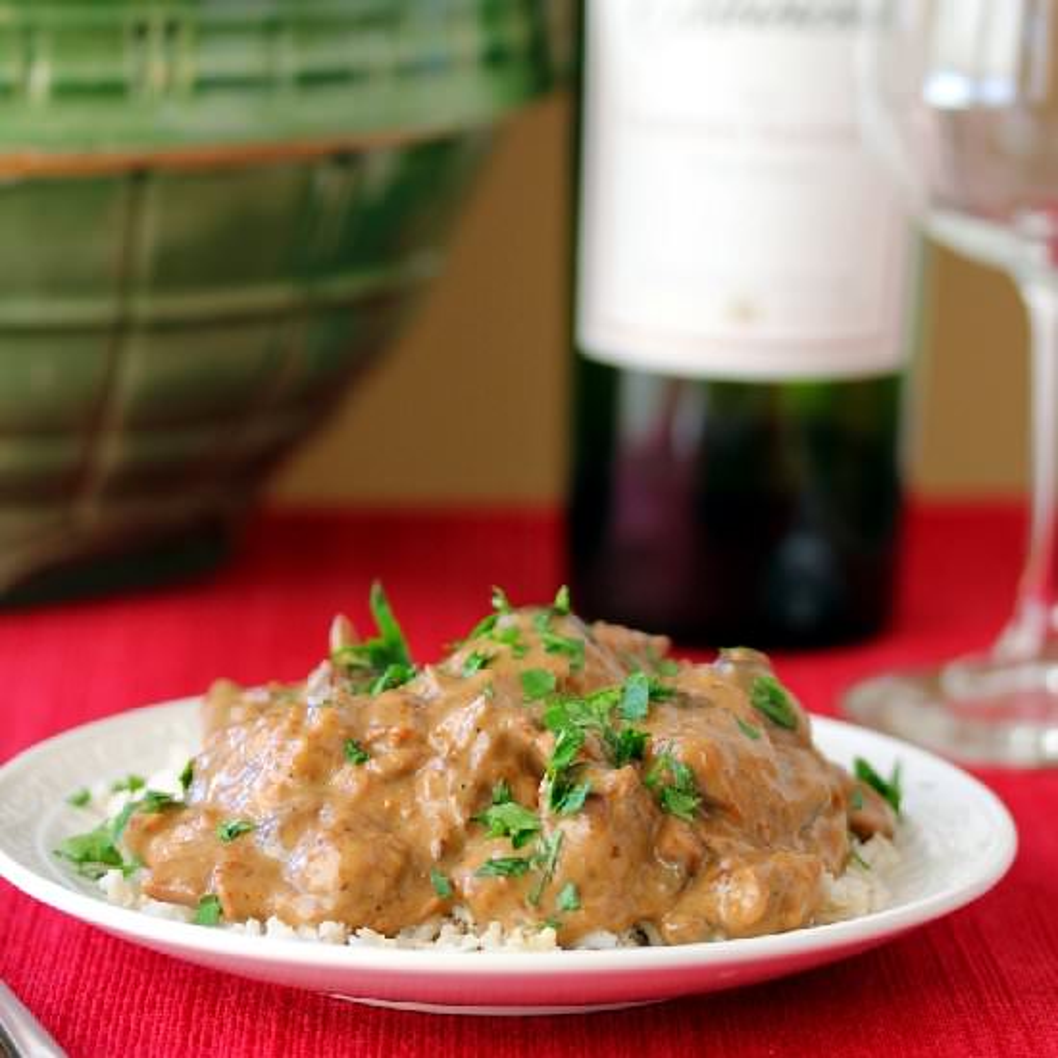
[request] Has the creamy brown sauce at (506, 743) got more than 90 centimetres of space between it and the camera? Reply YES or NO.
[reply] NO
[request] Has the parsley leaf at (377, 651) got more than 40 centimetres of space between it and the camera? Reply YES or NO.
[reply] YES
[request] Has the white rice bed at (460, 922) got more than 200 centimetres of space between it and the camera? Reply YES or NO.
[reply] NO
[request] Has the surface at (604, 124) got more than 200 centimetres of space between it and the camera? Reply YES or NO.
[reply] NO
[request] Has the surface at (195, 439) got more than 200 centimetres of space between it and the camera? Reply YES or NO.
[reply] NO
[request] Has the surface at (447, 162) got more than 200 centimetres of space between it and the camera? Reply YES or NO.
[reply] NO
